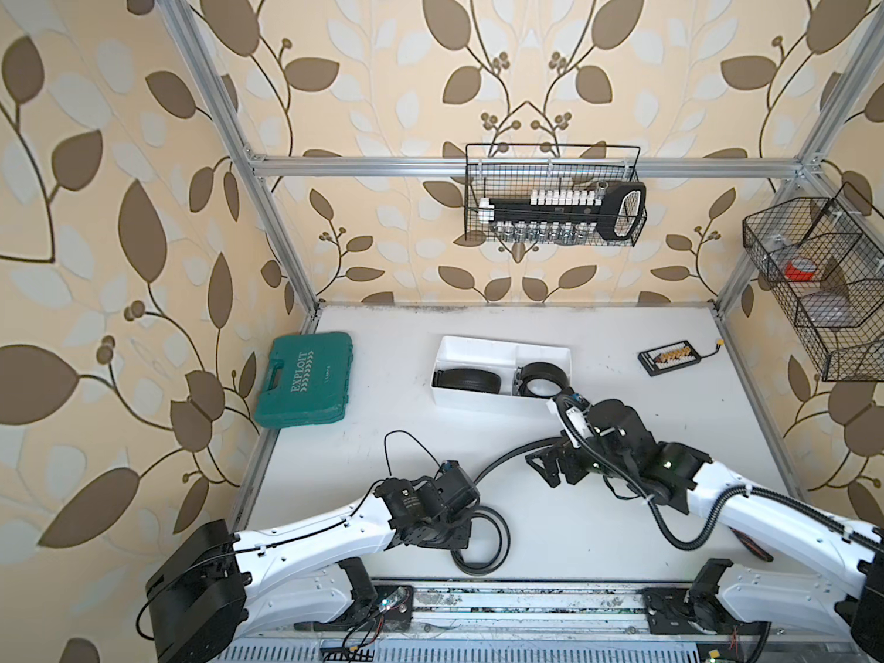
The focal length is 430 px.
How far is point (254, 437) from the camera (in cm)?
101.2
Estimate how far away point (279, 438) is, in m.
0.973
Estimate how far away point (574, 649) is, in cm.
71.9
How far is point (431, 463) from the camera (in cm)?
75.8
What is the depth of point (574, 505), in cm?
87.5
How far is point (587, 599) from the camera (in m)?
0.768
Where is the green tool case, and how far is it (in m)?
(308, 382), 1.002 m
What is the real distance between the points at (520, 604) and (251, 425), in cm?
70.7
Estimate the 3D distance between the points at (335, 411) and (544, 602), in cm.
57.6
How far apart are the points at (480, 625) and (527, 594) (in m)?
0.096
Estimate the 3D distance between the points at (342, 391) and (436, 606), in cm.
50.3
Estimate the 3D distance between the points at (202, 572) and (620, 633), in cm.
65.2
